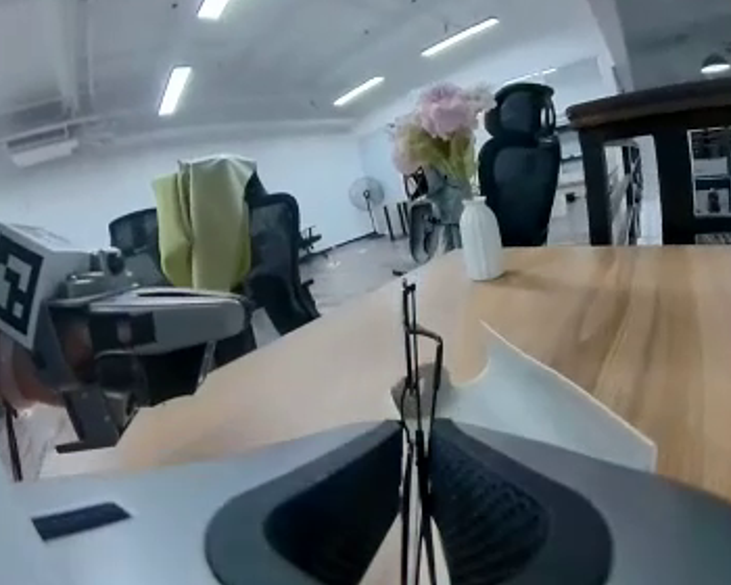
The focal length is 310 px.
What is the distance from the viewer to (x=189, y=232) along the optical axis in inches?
35.36

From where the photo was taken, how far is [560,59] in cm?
320.6

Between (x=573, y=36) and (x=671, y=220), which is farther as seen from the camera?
(x=573, y=36)

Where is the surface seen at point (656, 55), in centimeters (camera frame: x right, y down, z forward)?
(420.0, -354.3, 269.1)

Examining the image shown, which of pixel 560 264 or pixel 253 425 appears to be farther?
pixel 560 264

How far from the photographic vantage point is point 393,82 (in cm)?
516.9

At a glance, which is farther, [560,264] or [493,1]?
[493,1]

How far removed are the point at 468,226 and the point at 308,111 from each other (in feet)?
21.160

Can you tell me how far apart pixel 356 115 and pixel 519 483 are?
6.742 metres

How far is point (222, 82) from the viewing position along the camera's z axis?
14.732 ft

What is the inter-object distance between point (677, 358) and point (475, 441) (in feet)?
0.760

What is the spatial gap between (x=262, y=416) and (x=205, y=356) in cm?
9.1

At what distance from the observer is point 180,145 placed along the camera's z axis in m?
4.664

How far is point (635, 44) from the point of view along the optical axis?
275.2cm

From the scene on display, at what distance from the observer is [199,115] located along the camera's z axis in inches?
187.47

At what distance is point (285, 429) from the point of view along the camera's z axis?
264 millimetres

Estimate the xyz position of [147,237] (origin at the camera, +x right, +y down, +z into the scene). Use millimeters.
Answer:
(-980, -228, 1295)

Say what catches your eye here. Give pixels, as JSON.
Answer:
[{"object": "glasses", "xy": [412, 347]}, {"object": "case", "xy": [560, 383]}]
